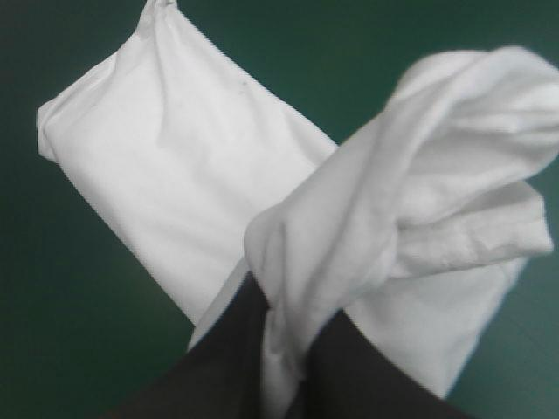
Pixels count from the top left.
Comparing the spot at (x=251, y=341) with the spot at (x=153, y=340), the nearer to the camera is the spot at (x=251, y=341).
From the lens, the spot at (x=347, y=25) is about 34.2 centimetres away.
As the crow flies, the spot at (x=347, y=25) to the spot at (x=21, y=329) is 35.1 centimetres.
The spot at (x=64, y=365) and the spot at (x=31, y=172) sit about 17.1 centimetres from each other.
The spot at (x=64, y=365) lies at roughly 32.1 centimetres from the camera.
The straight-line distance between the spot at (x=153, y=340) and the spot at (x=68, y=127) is 18.2 centimetres.
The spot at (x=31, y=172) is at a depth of 38.8 centimetres.
